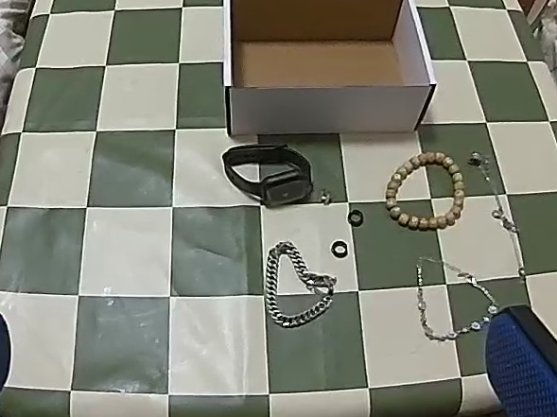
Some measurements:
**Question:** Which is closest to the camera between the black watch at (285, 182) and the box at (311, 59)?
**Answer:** The closer one is the black watch.

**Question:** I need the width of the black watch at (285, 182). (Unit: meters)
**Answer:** 0.072 meters

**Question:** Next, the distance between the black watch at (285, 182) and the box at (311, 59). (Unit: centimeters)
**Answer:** roughly 15.8 centimeters

